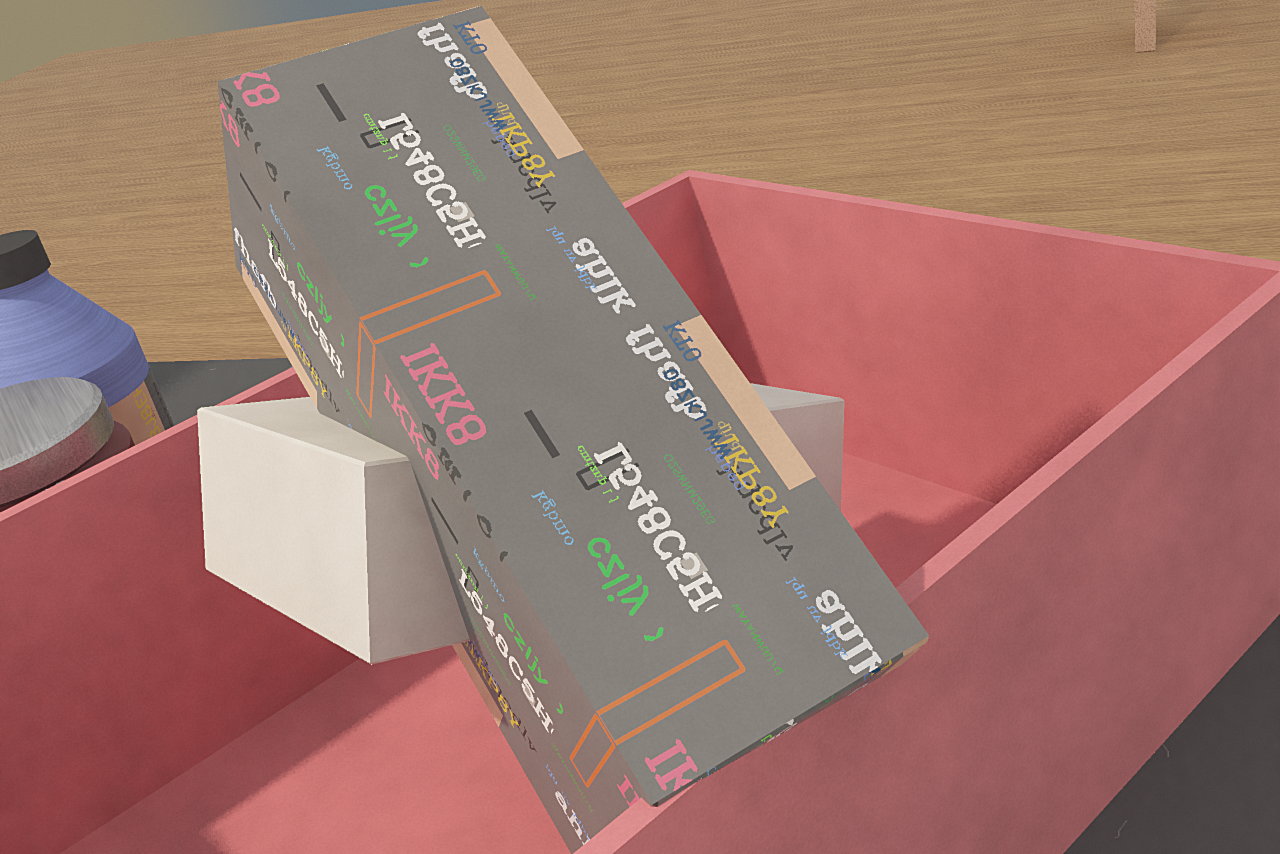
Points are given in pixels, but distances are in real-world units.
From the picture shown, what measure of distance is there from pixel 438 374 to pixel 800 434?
5.09 inches

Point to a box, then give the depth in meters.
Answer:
(549,418), 0.281 meters

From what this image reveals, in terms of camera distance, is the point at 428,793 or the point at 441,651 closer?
the point at 428,793

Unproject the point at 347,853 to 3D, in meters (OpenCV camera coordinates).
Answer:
(-0.092, 0.134, 0.416)

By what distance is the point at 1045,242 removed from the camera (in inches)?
17.19

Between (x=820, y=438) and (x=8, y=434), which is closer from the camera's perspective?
(x=820, y=438)

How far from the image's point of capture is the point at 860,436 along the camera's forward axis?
1.811 feet

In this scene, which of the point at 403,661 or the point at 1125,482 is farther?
the point at 403,661

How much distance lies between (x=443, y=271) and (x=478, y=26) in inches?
3.00

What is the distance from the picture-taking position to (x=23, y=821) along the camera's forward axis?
43.1cm

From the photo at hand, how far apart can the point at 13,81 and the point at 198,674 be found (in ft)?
19.952

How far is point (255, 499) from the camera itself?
0.336 meters

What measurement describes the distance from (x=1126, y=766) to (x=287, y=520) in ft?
0.804

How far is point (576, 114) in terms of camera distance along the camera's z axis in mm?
3468

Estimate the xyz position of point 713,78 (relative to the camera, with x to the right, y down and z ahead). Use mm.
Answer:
(195, -926, 3511)

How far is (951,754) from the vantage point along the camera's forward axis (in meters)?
0.311

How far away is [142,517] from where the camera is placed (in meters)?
0.433

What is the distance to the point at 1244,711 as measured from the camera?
39.8 cm
